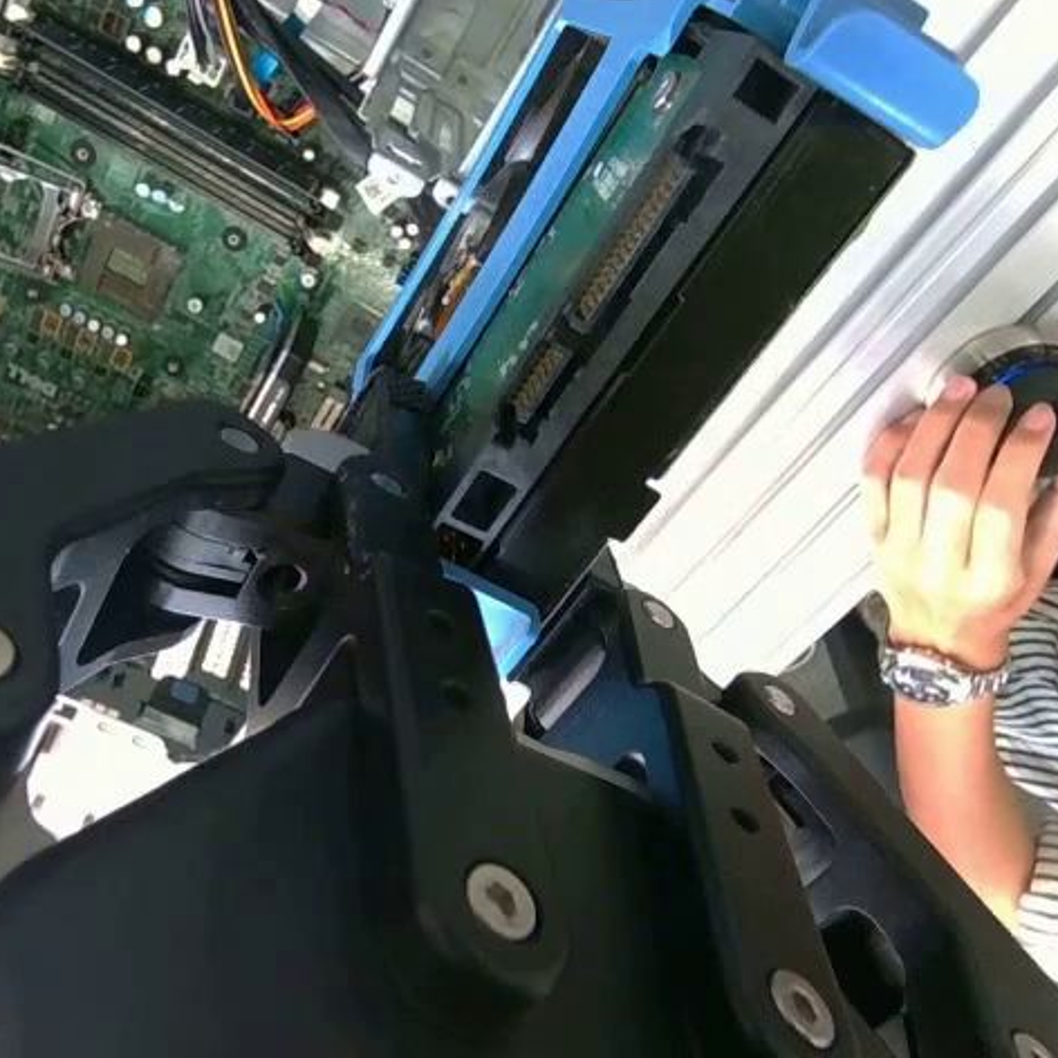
the square chip at x=133, y=267 width, estimated (mm): 40
